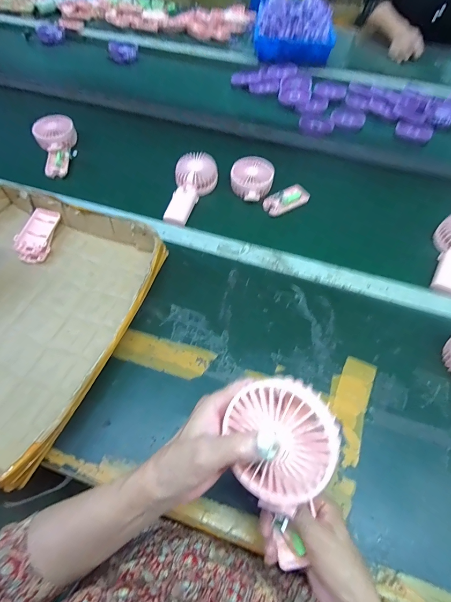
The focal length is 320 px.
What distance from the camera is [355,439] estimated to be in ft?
1.374

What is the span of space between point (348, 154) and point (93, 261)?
684 millimetres

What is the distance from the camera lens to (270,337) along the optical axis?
1.646 ft

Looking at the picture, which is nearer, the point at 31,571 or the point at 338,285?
the point at 31,571

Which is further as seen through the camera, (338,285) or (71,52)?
(71,52)

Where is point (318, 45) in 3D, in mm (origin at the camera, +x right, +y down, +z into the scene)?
(299, -816, 1041)

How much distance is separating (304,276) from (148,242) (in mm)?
279

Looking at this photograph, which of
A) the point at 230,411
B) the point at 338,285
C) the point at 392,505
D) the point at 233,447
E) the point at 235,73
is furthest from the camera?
the point at 235,73

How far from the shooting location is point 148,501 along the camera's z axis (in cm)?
25.5

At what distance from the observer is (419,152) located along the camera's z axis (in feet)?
2.746

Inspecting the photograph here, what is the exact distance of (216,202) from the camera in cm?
73.1

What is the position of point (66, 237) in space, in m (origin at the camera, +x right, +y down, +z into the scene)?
(-0.307, -0.121, 0.628)

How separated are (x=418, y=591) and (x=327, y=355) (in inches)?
11.00

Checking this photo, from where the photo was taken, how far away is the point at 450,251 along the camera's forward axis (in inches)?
23.14

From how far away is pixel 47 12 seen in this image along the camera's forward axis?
131.6cm

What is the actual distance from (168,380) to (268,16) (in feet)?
4.070

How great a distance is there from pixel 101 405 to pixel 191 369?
13.3 centimetres

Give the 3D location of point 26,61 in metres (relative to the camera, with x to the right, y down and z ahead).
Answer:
(-0.734, -0.878, 1.213)

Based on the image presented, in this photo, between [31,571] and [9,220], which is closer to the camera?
[31,571]

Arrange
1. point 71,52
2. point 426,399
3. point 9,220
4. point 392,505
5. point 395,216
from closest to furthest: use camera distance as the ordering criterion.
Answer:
point 392,505
point 426,399
point 9,220
point 395,216
point 71,52

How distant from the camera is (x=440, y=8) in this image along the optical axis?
45.96 inches

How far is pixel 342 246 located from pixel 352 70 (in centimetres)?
67.0

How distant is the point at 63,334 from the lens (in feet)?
1.639
